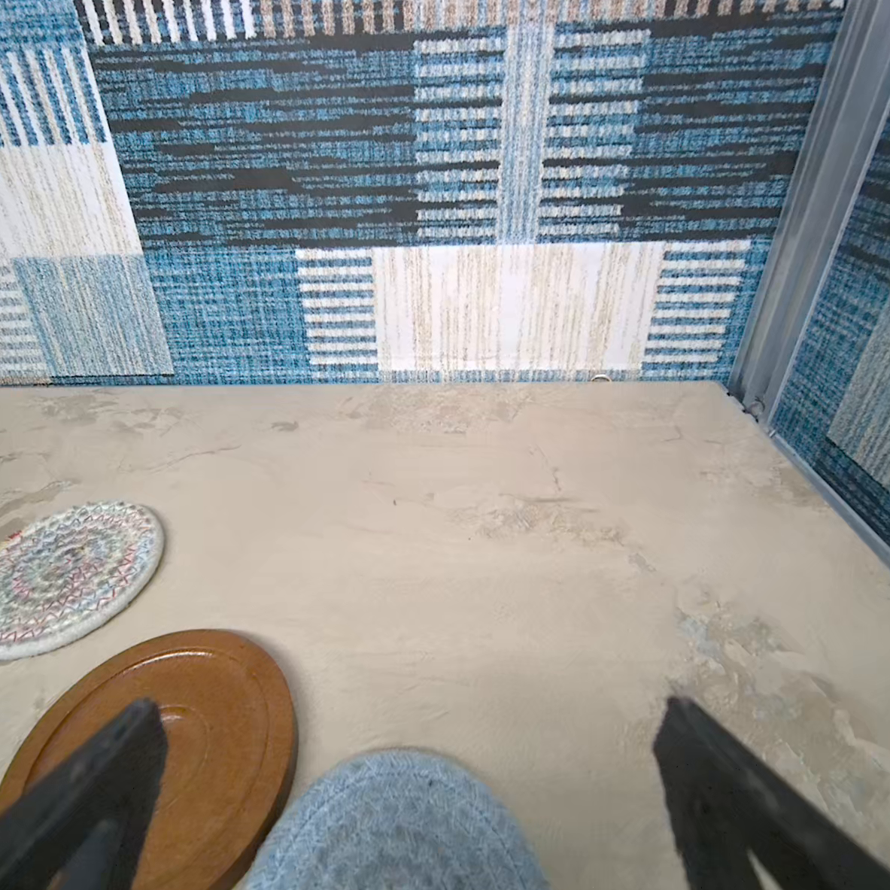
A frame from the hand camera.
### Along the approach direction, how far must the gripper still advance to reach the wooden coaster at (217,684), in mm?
94 mm

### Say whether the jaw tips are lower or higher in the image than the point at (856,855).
higher

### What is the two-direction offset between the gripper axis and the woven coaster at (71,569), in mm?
left: 189 mm / down: 101 mm

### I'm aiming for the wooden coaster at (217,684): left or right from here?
left

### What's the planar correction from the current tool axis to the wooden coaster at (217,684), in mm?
left: 83 mm / down: 101 mm

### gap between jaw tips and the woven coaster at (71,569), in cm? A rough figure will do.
27 cm

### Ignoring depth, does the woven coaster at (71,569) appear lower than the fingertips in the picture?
no

